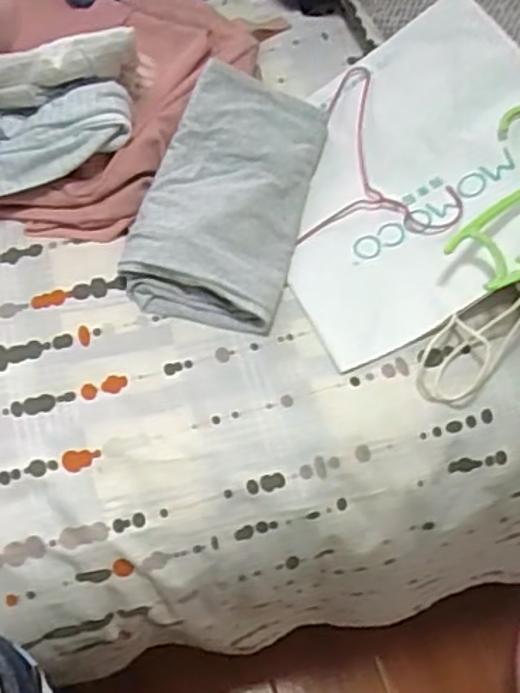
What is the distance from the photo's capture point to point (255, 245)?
777 millimetres

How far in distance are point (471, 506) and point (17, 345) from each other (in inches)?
17.84

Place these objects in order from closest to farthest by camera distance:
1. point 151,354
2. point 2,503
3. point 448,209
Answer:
point 2,503, point 151,354, point 448,209

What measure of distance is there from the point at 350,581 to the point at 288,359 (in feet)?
0.81

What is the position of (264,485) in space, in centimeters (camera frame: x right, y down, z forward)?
(0.3, 12.1, 69.1)

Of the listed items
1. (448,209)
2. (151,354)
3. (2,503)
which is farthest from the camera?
(448,209)

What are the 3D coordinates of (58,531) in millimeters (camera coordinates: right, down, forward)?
(-172, 158, 660)

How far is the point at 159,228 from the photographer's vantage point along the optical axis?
75.9 cm

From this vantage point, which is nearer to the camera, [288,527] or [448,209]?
[288,527]

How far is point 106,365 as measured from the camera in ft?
2.39

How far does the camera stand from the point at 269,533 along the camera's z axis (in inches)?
27.46

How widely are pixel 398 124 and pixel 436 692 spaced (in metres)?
0.78

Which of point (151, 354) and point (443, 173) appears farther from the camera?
point (443, 173)

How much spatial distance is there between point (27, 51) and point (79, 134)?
0.333 feet

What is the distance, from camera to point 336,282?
0.79m

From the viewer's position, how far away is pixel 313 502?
70.2 centimetres

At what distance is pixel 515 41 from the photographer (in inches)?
34.52

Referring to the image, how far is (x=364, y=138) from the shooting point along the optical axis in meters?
0.85

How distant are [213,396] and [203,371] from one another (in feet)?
0.10

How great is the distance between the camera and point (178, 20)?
3.168 feet

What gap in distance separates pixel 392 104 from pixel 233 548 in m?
0.50

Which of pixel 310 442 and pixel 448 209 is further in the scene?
pixel 448 209

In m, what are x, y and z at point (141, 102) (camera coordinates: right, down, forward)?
(-0.137, -0.282, 0.901)
